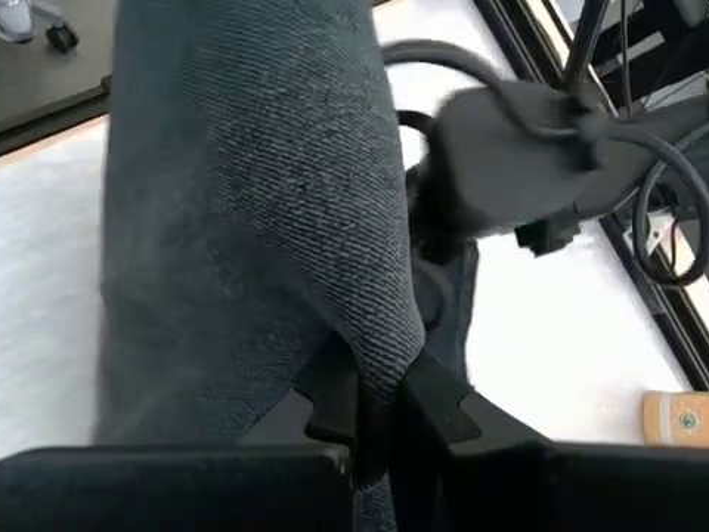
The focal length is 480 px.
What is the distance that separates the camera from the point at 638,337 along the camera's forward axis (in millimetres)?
669

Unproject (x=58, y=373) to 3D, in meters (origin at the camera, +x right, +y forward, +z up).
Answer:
(-0.194, 0.295, -0.070)

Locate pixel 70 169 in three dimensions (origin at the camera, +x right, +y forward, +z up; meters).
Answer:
(-0.205, 0.327, 0.070)

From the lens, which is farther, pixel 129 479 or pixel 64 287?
pixel 64 287

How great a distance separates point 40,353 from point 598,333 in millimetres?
607

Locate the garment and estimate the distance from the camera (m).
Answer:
(356, 348), 0.088 m

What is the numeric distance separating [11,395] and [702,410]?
68.5 centimetres

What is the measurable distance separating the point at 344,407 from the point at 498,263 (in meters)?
0.509

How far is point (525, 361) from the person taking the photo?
53.9cm

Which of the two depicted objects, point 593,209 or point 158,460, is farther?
point 593,209

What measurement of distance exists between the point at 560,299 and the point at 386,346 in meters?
0.561

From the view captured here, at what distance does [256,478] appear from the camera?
33 mm

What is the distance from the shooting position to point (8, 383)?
27.9 cm

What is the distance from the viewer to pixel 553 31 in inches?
26.12

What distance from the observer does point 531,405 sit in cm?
52.8

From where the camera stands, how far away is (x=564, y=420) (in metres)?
0.552

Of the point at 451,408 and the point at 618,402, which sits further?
the point at 618,402

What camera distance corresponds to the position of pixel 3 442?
271 millimetres
